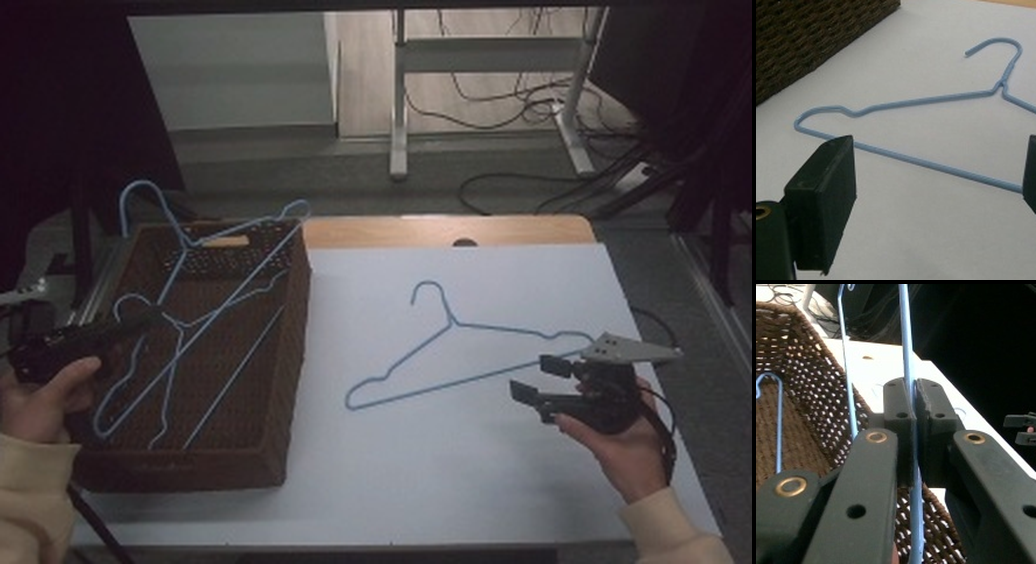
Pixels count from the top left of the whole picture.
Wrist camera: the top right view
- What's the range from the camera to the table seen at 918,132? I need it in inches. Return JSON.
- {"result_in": 10.8}
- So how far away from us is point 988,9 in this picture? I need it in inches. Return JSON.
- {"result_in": 15.5}
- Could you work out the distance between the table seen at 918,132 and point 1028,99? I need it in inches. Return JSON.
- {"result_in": 4.4}
